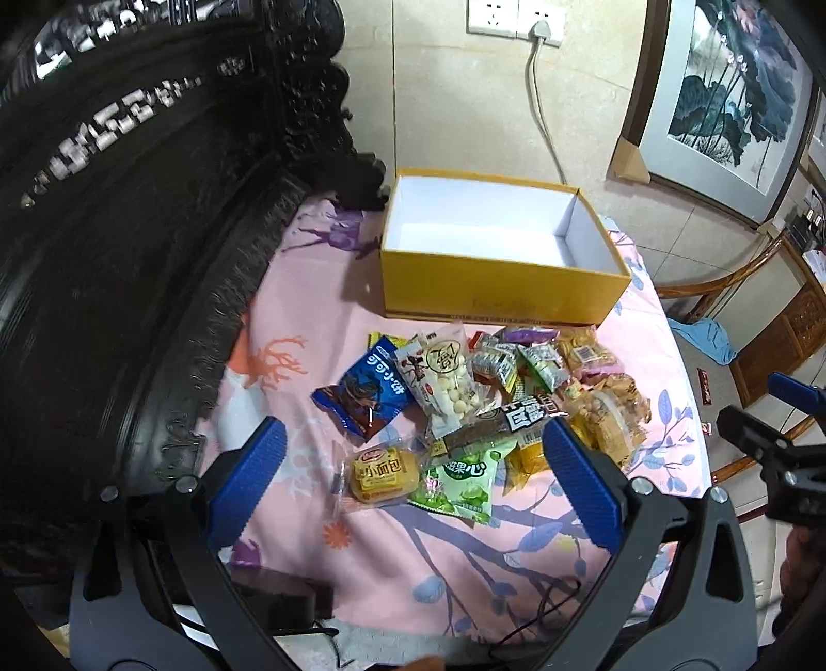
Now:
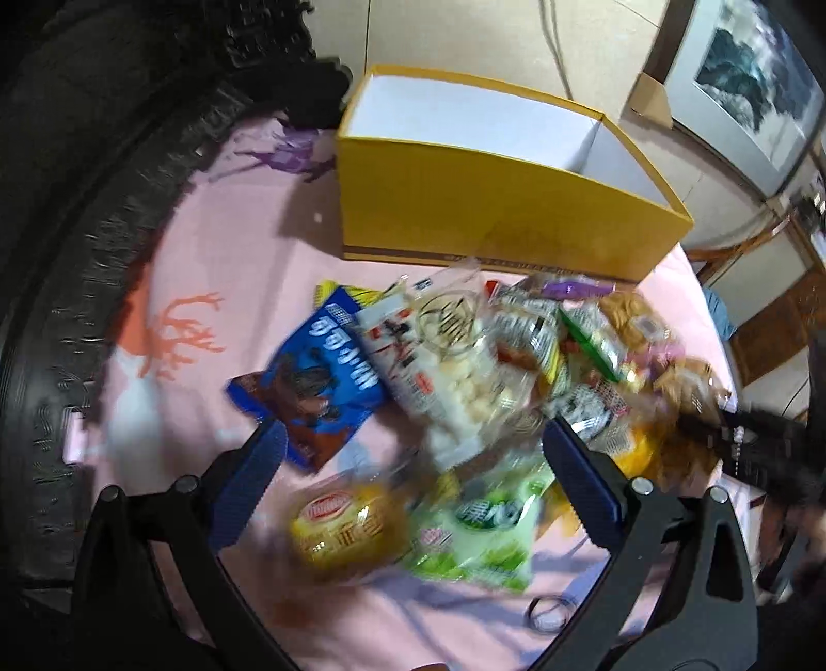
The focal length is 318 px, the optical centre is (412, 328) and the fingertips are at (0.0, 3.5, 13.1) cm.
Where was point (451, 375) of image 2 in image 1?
[444, 385]
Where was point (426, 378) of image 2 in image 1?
[429, 386]
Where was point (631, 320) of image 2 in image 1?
[573, 350]
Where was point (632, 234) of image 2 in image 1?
[583, 295]
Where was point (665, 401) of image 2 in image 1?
[592, 405]
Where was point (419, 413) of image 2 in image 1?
[426, 406]
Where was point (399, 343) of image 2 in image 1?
[416, 368]
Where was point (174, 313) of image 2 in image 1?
[273, 348]
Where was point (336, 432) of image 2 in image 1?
[379, 419]
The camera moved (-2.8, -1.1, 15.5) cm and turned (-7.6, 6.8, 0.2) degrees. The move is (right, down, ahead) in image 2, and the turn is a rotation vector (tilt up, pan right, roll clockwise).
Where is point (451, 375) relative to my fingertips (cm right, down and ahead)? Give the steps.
In image 1: (444, 385)
Lens distortion: small
Without the rotation = (444, 385) rotated by (7.6, -6.8, -0.2) degrees = (406, 342)
Shift in x = 406 - 451 = -45 px
Pixels from centre = 406 - 412 = -6 px
Depth = (focal length · move right - pixels from centre · move ahead) / shift = (318 · (-2.8) - (-6) · 15.5) / (-45) = (-890.4 - (-93)) / (-45) = -797.4 / (-45) = 17.7 cm
Right of the camera = (x - centre x) · depth / focal length = (451 - 412) · 17.7 / 318 = 2.2 cm
Down from the camera = (y - centre y) · depth / focal length = (375 - 328) · 17.7 / 318 = 2.6 cm
Offset = (right, down, depth) - fingertips = (2.2, 2.6, 17.7) - (0.0, 3.5, 13.1) = (2.2, -0.9, 4.6) cm
Between the fingers? no
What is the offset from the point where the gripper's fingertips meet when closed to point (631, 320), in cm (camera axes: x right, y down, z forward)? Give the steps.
In image 1: (573, 350)
Lens distortion: too large to triangulate
Estimated depth ≈ 23.1 cm
Right of the camera ≈ 19.3 cm
Down from the camera ≈ -0.7 cm
Offset = (right, down, depth) - fingertips = (19.3, -0.7, 23.1) - (0.0, 3.5, 13.1) = (19.3, -4.2, 10.0) cm
Between the fingers? no
